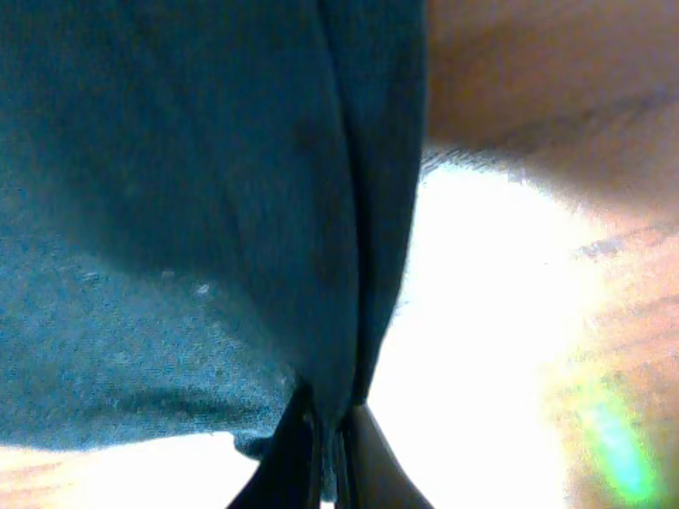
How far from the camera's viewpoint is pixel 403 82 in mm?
61

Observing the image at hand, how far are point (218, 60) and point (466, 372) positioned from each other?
75 millimetres

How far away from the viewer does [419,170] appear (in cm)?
6.8

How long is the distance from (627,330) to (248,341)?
7.1 centimetres

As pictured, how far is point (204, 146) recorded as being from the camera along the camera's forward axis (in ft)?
0.225

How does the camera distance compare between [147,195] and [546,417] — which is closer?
[147,195]

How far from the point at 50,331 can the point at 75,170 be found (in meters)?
0.041

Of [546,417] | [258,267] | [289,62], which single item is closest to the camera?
[289,62]

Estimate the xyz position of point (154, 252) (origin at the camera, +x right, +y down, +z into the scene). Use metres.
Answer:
(-0.033, 0.000, 0.080)

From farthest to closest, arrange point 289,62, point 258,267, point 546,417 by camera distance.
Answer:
1. point 546,417
2. point 258,267
3. point 289,62

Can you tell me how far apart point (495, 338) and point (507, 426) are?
0.031 m

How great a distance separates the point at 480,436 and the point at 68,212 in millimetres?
100

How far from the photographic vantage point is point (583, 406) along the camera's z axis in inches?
3.95

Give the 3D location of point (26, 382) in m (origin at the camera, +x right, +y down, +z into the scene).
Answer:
(-0.075, 0.030, 0.106)

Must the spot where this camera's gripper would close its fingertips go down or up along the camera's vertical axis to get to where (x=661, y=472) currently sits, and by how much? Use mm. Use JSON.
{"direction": "down", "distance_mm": 19}

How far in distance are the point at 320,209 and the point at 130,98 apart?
3.2 centimetres

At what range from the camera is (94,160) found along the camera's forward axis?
0.231 ft

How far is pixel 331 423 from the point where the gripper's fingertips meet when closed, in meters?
0.019

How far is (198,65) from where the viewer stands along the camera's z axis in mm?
61

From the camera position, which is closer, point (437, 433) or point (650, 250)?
point (650, 250)

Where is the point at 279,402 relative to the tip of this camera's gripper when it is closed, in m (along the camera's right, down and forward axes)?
(-0.010, -0.001, 0.008)

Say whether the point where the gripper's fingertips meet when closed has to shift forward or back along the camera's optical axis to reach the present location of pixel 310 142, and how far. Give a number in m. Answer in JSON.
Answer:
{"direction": "back", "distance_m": 0.028}

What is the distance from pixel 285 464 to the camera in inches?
2.52

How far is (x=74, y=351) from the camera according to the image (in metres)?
0.097

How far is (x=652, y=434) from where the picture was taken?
4.14 inches

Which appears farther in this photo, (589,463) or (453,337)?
(589,463)

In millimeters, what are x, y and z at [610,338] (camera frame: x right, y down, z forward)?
(51, 16, 87)
